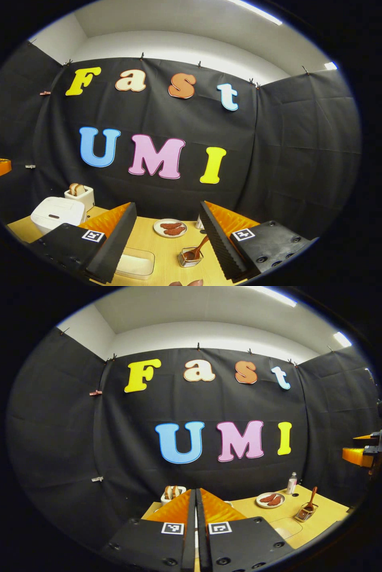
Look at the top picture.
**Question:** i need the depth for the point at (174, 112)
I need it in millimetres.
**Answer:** ~873 millimetres

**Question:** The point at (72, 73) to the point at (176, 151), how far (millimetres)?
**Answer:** ~1140 millimetres

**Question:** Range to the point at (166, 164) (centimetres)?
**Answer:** ~84.1 centimetres

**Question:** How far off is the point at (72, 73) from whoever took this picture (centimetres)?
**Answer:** ~56.6 centimetres

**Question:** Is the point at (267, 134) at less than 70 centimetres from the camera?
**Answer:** no

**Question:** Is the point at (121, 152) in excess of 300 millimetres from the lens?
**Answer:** yes

